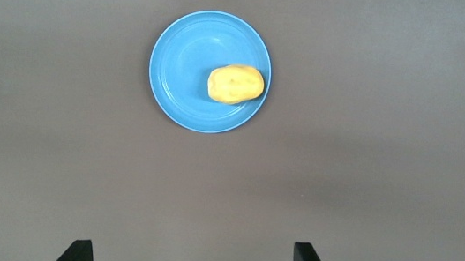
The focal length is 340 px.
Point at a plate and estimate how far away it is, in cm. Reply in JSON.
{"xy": [204, 41], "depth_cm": 56.7}
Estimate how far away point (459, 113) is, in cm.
60.8
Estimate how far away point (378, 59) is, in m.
0.58
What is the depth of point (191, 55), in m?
0.57
